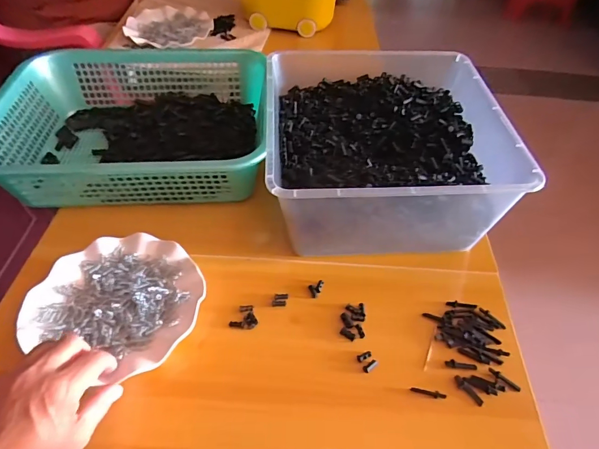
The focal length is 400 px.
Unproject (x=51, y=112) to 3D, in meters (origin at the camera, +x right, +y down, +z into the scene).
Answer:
(-0.402, -0.181, 0.675)

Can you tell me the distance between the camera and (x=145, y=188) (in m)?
0.545

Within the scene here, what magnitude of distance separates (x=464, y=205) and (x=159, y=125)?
47.8 cm

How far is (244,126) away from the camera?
2.209ft

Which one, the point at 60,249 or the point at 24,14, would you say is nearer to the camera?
the point at 60,249

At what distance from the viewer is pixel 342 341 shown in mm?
450

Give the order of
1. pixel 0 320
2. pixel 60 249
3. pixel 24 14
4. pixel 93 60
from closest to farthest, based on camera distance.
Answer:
pixel 0 320
pixel 60 249
pixel 93 60
pixel 24 14

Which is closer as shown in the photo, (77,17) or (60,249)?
(60,249)

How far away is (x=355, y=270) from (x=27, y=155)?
0.507 metres

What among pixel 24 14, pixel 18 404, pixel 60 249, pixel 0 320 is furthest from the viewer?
pixel 24 14

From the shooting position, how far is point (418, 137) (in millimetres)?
567

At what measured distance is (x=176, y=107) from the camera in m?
0.691

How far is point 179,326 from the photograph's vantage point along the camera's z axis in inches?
17.70

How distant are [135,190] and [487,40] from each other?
2163 mm

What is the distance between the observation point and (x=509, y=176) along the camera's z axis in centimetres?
46.8

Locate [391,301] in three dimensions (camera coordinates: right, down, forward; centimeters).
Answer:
(11.2, 9.3, 48.3)

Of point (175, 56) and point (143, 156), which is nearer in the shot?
point (143, 156)

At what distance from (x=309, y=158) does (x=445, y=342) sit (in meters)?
0.282

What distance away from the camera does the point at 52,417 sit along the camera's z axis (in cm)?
32.2

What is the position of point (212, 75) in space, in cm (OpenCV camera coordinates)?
(-14.7, -25.6, 70.1)

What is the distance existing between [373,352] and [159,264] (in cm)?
27.3

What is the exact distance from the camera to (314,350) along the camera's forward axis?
0.448 meters
